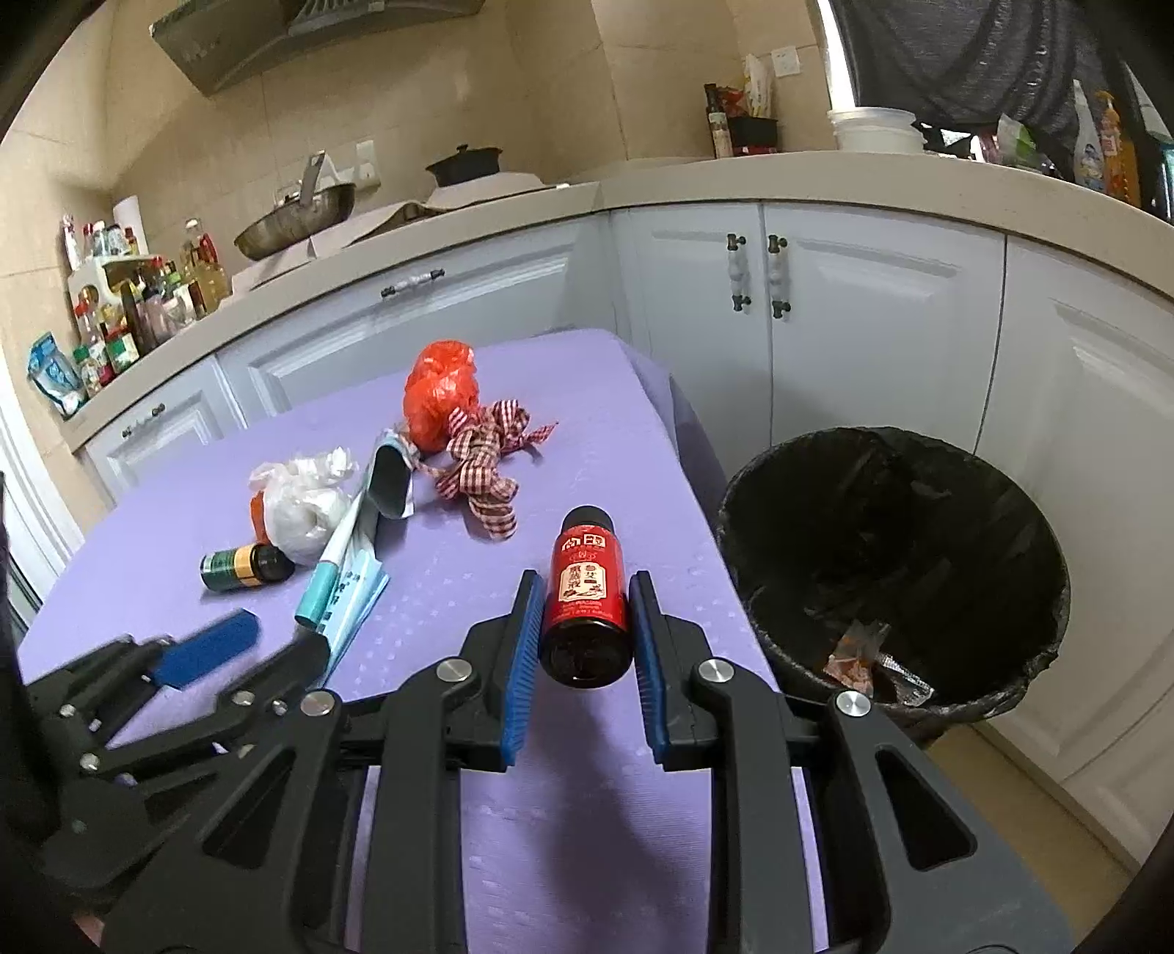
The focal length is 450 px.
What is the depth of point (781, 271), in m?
0.517
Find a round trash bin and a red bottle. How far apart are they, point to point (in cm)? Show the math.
Round trash bin: at (874, 528), depth ≈ 35.9 cm
Red bottle: at (585, 650), depth ≈ 10.2 cm
Gap in the image plane ≈ 26.8 cm
Depth gap = 35.9 − 10.2 = 25.7 cm
Straight-line distance = √(gap in the image plane² + depth gap²) = √(26.8² + 25.7²) = 37.1 cm
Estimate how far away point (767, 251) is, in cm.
53.7
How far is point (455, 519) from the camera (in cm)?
21.8
